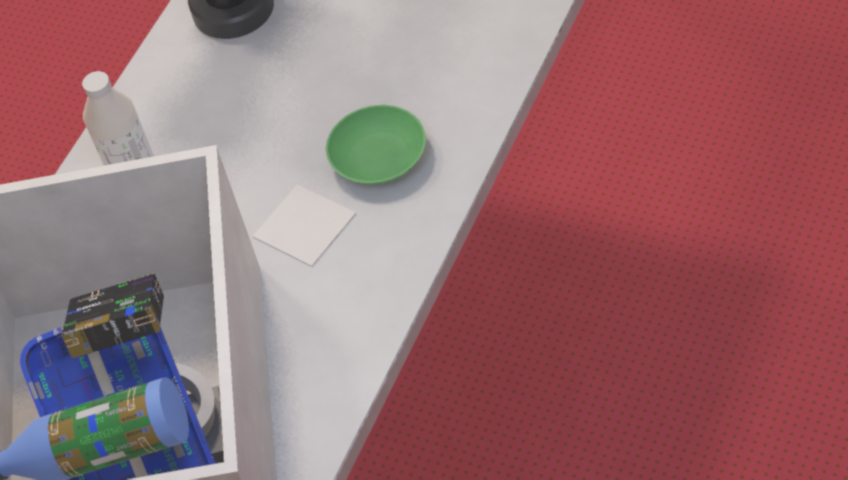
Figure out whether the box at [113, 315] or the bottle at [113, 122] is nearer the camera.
the box
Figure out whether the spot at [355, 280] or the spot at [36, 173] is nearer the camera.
the spot at [355, 280]
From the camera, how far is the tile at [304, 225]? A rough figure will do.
2.1 m
